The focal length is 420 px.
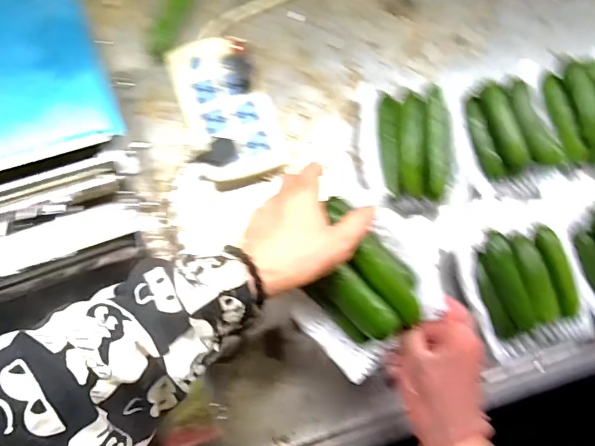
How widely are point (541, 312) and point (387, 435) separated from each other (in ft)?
0.712

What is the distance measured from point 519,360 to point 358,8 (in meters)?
0.506

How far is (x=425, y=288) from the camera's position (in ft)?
1.809

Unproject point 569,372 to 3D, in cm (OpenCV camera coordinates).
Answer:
(34.2, 18.8, 52.7)

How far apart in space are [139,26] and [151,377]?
1.472 feet

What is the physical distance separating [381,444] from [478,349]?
0.604 ft

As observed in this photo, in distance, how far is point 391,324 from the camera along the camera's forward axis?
361 millimetres

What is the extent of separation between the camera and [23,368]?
0.232 m

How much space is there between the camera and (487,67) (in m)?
0.570

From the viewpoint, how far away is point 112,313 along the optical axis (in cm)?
26.1

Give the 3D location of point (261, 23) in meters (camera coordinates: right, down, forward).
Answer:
(-0.048, -0.270, 0.566)

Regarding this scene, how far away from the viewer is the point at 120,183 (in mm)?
342

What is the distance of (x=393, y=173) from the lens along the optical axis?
51.7cm

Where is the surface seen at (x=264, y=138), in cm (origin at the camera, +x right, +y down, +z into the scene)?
(-4.0, -10.2, 50.2)

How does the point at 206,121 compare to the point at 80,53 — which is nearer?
the point at 80,53

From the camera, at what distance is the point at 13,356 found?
0.773 ft

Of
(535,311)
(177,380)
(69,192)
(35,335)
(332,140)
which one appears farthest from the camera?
(332,140)

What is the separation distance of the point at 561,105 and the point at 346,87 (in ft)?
0.930

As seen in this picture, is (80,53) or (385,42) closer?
(80,53)

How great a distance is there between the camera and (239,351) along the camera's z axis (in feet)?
1.575

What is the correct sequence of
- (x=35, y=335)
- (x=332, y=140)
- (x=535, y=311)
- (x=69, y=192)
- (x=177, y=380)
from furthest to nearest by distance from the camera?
1. (x=332, y=140)
2. (x=535, y=311)
3. (x=69, y=192)
4. (x=177, y=380)
5. (x=35, y=335)

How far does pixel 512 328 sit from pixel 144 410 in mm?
398

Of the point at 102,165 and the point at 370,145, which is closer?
the point at 102,165
